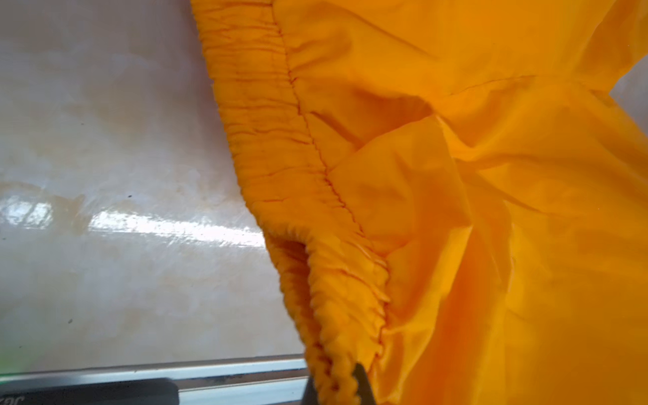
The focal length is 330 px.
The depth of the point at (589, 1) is 0.261 m.
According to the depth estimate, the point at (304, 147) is 0.156 m from the camera.
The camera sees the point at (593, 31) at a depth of 0.282 m.
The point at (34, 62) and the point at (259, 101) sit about 0.096 m from each other.
